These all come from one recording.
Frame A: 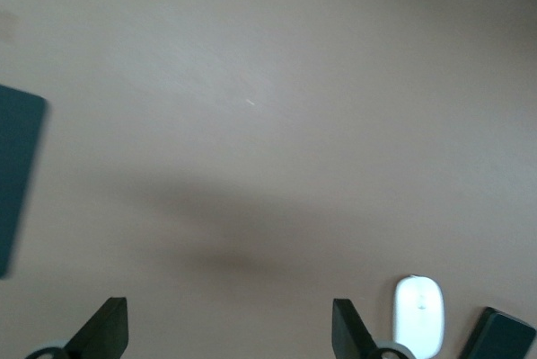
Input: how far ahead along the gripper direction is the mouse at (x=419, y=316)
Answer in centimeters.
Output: 24.5 cm
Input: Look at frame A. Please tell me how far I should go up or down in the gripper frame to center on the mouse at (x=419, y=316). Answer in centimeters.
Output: 13.1 cm down
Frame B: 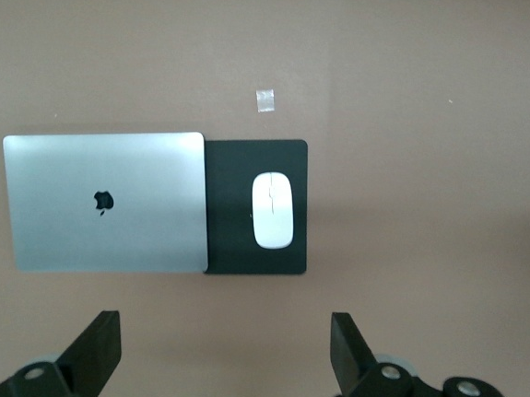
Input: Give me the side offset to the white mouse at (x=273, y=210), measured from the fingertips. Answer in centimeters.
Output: 4.6 cm right
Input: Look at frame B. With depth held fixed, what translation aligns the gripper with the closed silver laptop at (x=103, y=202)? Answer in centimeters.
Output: 20.9 cm left, 0.4 cm up
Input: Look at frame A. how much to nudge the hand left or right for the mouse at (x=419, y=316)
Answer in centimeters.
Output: 21.3 cm right
